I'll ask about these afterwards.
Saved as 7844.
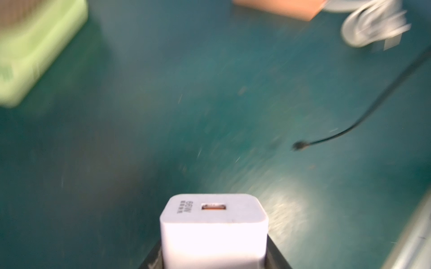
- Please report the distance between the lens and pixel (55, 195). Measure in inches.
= 6.7
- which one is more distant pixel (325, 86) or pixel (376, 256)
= pixel (325, 86)
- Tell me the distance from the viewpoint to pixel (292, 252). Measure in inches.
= 7.2
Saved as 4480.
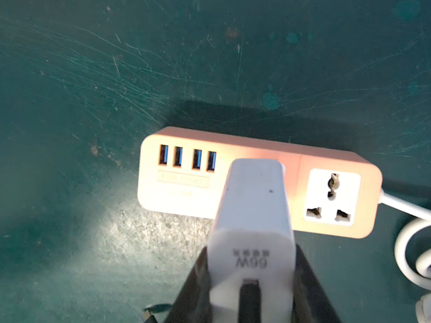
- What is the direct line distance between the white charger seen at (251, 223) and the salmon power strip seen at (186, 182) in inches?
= 3.6
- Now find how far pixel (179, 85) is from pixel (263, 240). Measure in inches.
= 5.3
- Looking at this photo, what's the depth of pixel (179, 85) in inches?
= 7.1
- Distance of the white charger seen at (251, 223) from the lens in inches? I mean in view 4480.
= 3.0
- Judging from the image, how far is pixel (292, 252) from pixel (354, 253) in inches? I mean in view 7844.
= 3.3
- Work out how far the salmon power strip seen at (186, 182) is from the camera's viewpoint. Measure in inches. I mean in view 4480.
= 6.5
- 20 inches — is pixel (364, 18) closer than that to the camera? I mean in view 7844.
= Yes.
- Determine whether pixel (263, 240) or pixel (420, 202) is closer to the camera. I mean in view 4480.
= pixel (263, 240)
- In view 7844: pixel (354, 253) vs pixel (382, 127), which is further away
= pixel (382, 127)
